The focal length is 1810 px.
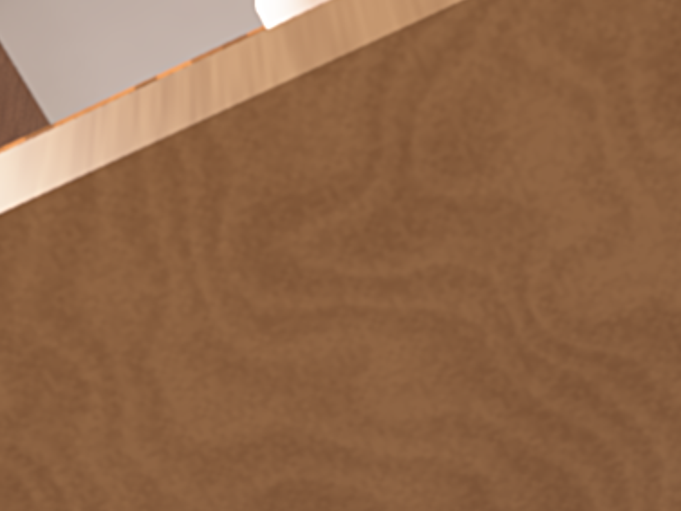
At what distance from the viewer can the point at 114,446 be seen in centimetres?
27.4

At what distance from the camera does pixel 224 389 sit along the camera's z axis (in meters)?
0.27

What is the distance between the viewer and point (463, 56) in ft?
0.81

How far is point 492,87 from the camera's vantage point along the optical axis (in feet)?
0.82

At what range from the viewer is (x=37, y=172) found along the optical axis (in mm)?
258

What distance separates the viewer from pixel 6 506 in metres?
0.28

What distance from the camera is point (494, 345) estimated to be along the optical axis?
27.1 cm

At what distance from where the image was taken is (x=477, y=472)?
0.28m

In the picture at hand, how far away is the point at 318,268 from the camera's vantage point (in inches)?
10.28
